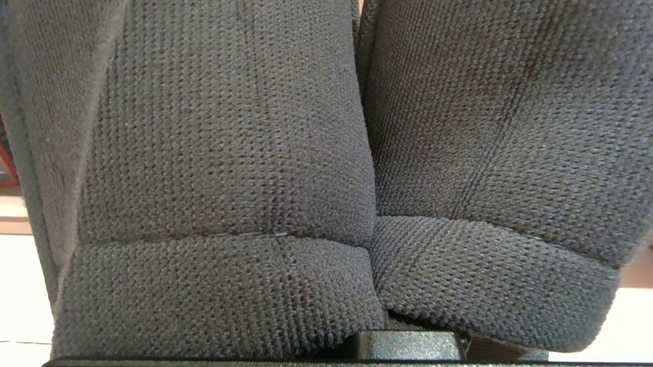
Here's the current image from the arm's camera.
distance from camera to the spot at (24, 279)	767mm
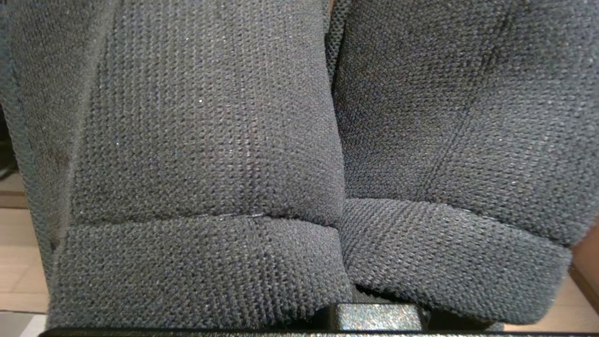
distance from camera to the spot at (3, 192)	837mm
